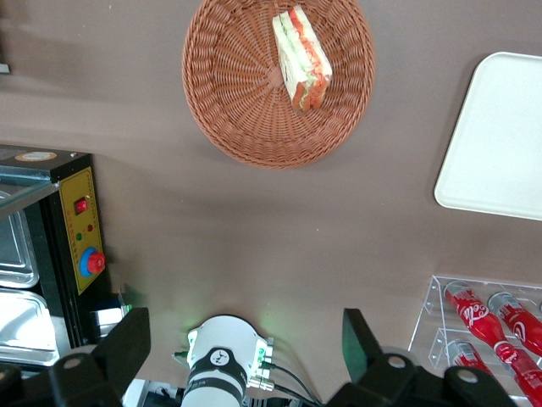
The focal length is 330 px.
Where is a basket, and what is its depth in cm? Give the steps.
Location: (237, 103)
Endpoints: (183, 84), (373, 84)
Span in the image = 373 - 183 = 190 px
Physical span ~ 29.3 cm
Depth = focal length * physical span / span in the image = 330 * 29.3 / 190 = 50.9 cm
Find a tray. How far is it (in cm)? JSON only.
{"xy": [500, 144], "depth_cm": 56.7}
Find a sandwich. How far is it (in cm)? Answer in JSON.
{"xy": [301, 58], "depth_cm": 44.4}
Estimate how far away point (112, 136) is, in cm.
61.0
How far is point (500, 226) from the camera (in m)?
0.63
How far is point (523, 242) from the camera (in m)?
0.64
